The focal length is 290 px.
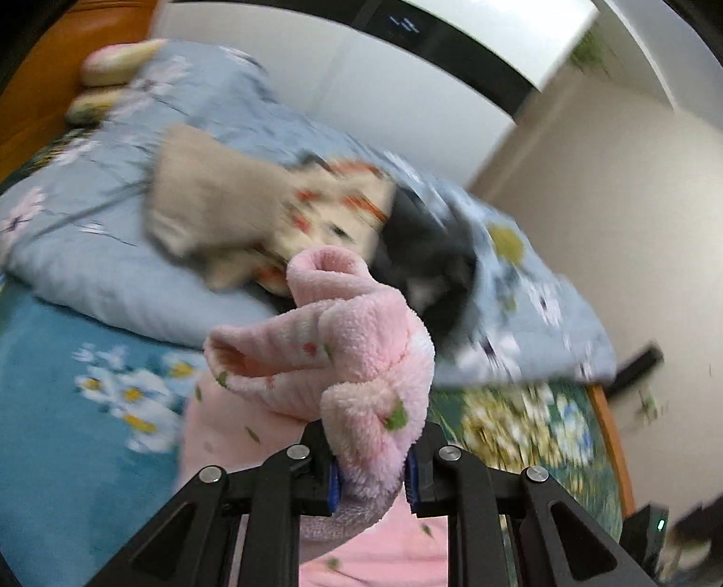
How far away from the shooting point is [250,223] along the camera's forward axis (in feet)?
1.06

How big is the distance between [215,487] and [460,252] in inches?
11.94

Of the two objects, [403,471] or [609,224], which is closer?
[403,471]

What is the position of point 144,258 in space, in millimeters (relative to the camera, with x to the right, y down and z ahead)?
(-300, -54, 316)

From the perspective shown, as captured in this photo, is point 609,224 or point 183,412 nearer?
point 183,412

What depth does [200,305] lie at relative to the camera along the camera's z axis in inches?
12.63

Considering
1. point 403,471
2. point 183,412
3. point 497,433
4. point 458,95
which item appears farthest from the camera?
point 458,95

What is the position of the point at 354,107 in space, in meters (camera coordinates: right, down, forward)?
(-0.045, -1.010, 1.333)

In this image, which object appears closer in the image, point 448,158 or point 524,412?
point 524,412

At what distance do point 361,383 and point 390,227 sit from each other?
1.038ft

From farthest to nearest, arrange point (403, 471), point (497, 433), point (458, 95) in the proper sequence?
point (458, 95), point (497, 433), point (403, 471)

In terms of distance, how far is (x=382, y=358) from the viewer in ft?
0.25

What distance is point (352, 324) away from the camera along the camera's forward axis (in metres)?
0.08

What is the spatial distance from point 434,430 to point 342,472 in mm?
34

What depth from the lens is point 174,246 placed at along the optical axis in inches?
12.99

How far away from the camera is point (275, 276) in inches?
13.77

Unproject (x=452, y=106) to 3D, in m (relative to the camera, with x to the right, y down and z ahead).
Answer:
(0.474, -1.008, 1.250)

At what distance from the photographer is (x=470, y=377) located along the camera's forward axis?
17.69 inches

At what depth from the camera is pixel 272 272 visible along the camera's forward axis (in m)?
0.35

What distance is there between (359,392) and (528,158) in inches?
135.92

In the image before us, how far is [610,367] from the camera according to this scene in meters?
0.66

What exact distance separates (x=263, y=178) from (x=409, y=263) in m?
0.20

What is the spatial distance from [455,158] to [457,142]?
0.10 m
